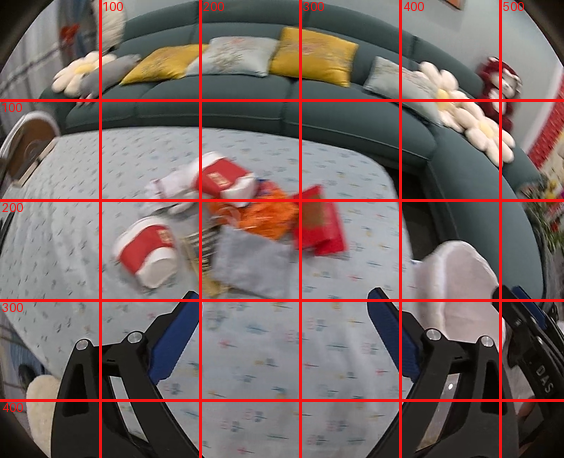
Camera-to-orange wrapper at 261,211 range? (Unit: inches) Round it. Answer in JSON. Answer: {"answer_in": 11}
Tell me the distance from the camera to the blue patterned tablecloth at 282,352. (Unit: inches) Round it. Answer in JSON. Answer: {"answer_in": 9}
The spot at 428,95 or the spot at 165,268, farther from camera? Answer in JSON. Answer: {"answer": "spot at 428,95"}
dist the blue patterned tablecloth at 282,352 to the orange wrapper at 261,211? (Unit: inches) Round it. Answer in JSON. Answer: {"answer_in": 7}
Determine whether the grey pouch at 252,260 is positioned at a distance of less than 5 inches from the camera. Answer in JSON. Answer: {"answer": false}
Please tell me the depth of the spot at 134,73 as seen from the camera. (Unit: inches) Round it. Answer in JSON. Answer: {"answer_in": 29}
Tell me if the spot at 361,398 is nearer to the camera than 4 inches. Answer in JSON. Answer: {"answer": false}
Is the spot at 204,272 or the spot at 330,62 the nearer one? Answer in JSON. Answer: {"answer": "spot at 204,272"}
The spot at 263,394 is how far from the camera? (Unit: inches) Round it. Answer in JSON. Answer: {"answer_in": 7}
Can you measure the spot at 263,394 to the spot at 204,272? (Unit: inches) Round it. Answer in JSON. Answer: {"answer_in": 6}
